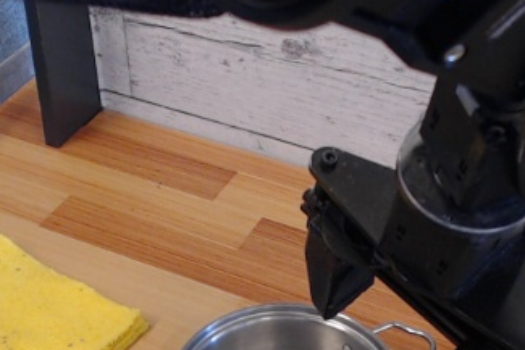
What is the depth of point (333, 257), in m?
0.321
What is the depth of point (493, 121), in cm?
22.5
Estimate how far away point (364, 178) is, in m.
0.312
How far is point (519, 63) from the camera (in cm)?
18.9
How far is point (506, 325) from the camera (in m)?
0.291
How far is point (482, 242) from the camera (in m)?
0.266
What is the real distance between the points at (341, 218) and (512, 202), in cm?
7.5
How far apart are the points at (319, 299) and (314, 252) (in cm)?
2.8
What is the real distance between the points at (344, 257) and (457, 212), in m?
0.074
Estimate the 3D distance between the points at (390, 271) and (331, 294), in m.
0.030
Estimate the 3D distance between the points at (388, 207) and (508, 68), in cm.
11.9
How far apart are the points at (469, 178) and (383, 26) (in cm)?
7.4
